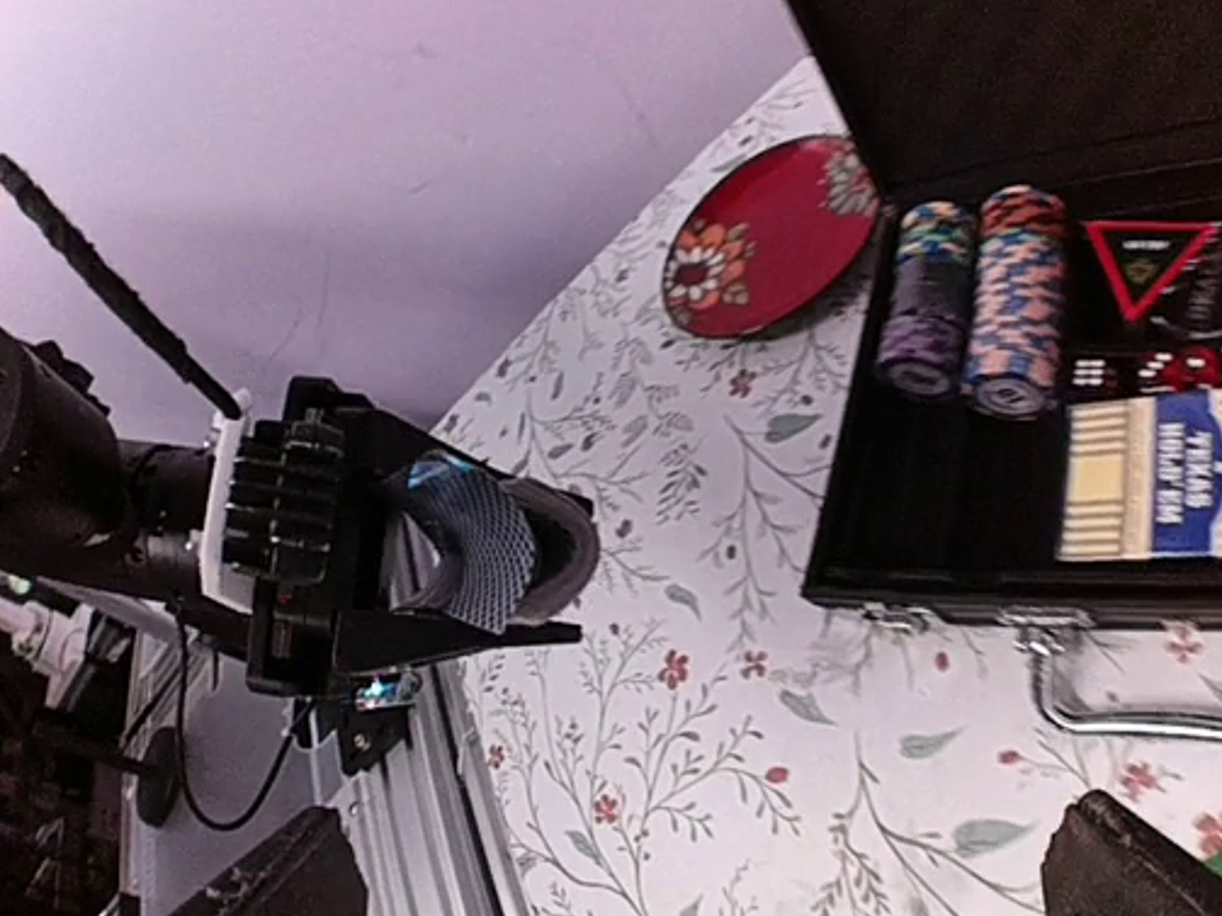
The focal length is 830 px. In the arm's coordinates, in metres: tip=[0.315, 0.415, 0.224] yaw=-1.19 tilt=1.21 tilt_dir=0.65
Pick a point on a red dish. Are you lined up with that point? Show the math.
Red dish: at (778, 232)
Spot straight below the gripper: (1077, 907)
Gap right in the image ≈ -0.076 m
Gap up in the image ≈ 0.392 m
Image right, in the arm's axes = (cos(yaw), sin(yaw)) = (cos(-1.19), sin(-1.19)) = (0.372, -0.928)
Image up, in the arm's axes = (-sin(yaw), cos(yaw)) = (0.928, 0.372)
Move = gap right · image right + gap up · image up = -0.076 · (0.372, -0.928) + 0.392 · (0.928, 0.372) = (0.336, 0.216) m
Target = tip + move = (0.315, 0.415) + (0.336, 0.216) = (0.651, 0.631) m
Length of the move = √(0.336² + 0.216²) = 0.399 m
Lined up (within 0.02 m)? 0.399 ≥ 0.02, so no
